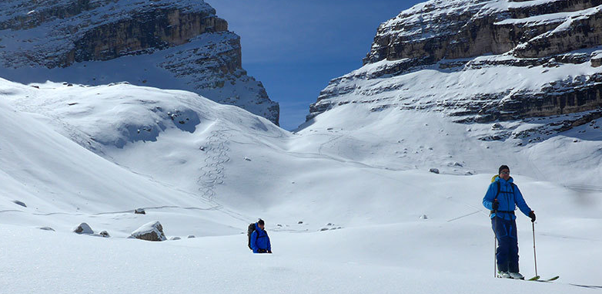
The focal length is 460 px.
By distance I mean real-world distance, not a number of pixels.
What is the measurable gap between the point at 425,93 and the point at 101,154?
2034 inches

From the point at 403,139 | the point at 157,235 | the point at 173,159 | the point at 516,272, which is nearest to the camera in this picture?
the point at 516,272

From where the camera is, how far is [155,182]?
3015 centimetres

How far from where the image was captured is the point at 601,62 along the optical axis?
2527 inches

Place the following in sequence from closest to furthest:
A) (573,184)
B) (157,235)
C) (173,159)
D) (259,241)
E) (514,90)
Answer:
(259,241), (157,235), (173,159), (573,184), (514,90)

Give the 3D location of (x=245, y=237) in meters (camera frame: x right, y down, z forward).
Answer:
(-1.55, 2.49, 12.70)

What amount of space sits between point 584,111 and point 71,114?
198 ft

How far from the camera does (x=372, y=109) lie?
71003mm

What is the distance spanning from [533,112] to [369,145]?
26894mm

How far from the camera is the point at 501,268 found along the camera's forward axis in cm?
696

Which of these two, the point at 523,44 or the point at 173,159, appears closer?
the point at 173,159

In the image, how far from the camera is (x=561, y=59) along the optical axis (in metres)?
67.7

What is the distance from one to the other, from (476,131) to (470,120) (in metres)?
2.56

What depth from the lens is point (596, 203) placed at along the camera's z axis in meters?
31.4

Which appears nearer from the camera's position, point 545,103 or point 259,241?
point 259,241

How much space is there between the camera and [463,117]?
6264 cm

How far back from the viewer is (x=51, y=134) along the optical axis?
2487cm

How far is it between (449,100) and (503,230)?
63226 millimetres

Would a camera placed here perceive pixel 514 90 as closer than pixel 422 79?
Yes

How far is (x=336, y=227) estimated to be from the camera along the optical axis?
25.8 meters

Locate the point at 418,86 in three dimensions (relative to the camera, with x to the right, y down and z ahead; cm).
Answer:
(1887, -964, 7490)

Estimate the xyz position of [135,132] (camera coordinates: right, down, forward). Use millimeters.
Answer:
(-13447, -1176, 37299)

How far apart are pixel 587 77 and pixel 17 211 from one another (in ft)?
227
